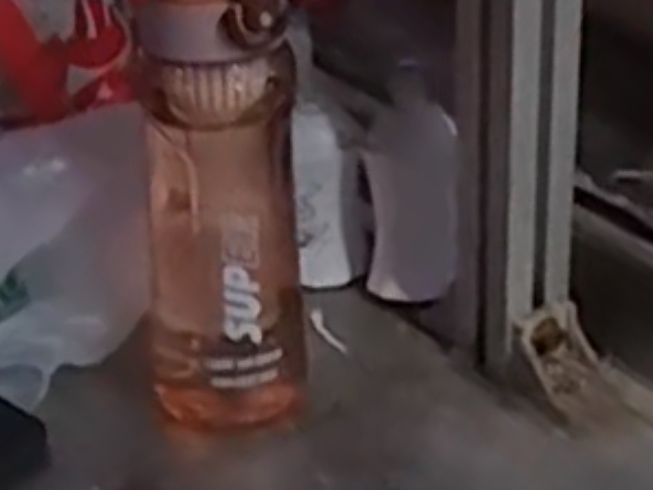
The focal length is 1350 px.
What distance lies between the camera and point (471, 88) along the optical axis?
0.65 m

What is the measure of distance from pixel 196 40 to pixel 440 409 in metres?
0.23

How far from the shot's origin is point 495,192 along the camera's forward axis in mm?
664

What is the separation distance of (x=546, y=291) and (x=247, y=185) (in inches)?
6.37

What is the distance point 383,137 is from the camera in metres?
0.78

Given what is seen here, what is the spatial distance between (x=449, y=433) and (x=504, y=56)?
0.18m

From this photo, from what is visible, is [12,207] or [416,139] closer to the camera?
[12,207]

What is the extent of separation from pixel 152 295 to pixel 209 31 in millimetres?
158

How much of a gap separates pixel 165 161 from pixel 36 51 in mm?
214

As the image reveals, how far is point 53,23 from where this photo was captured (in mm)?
809

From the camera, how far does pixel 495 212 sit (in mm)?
667

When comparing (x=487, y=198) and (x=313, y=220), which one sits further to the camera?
(x=313, y=220)

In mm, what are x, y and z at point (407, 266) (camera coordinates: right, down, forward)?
(45, 12, 770)

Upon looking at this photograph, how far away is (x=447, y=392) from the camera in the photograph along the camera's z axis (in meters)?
0.71

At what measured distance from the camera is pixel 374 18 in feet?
3.89

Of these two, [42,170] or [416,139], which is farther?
[416,139]

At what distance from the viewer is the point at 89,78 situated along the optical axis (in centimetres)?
84.0

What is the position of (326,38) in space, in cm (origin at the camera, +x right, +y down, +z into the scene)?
(0.0, -18.0, 117.8)

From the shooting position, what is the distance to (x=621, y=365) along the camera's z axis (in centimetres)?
78.7

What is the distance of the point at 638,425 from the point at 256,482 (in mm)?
191

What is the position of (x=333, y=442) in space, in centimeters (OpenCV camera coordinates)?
(0.3, 9.5, 65.8)
